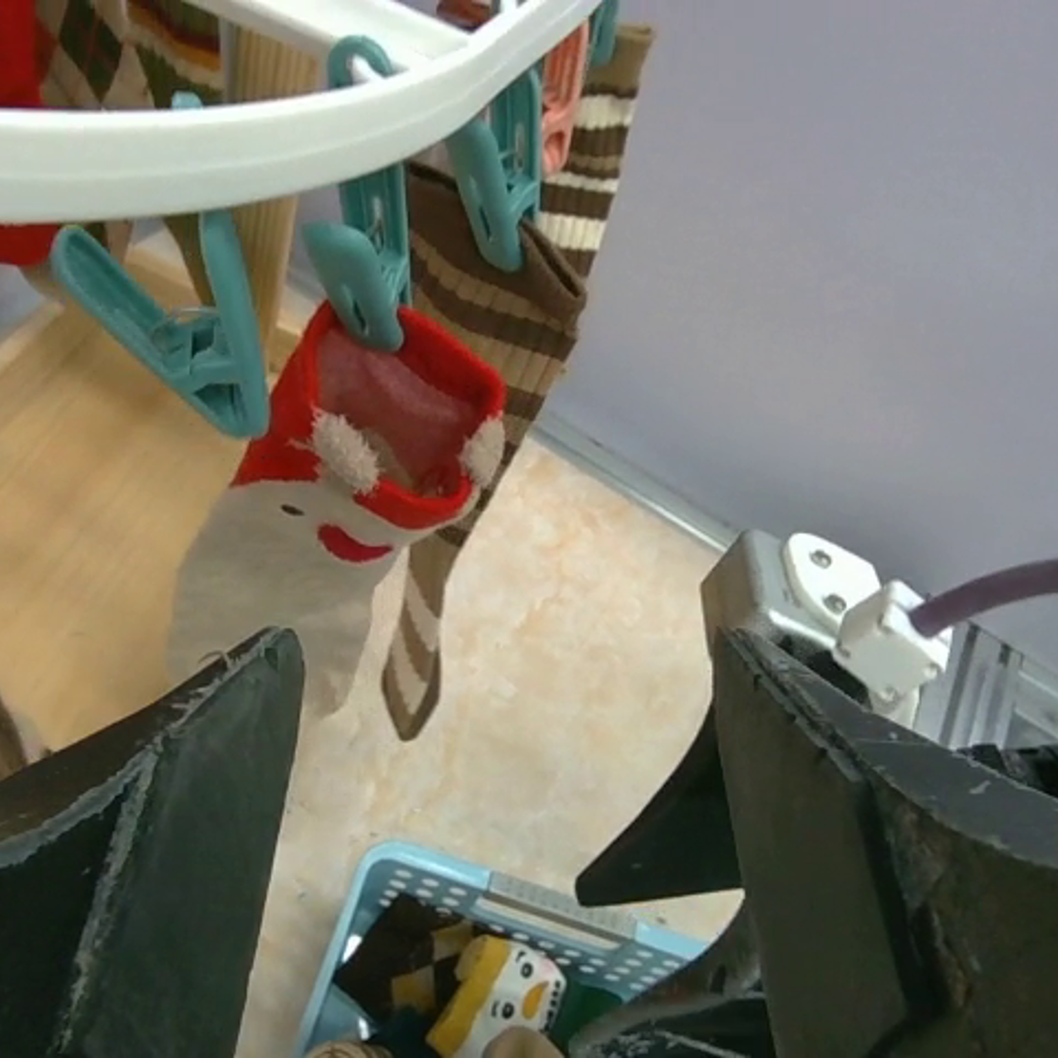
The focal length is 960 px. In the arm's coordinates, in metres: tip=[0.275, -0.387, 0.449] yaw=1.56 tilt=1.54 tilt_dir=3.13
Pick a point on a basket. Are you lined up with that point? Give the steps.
Basket: at (616, 953)
Going straight down, the gripper lands: below the image
Gap right in the image ≈ 0.144 m
Gap up in the image ≈ 0.060 m
Image right, in the arm's axes = (cos(yaw), sin(yaw)) = (cos(1.56), sin(1.56)) = (0.011, 1.000)
Image up, in the arm's axes = (-sin(yaw), cos(yaw)) = (-1.000, 0.011)
Move = gap right × image right + gap up × image up = 0.144 × (0.011, 1.000) + 0.060 × (-1.000, 0.011) = (-0.058, 0.145) m
Goal = tip + move = (0.275, -0.387) + (-0.058, 0.145) = (0.217, -0.242) m
Length of the move = √((-0.058)² + 0.145²) = 0.156 m
Lined up (within 0.02 m)? 0.156 ≥ 0.02, so no
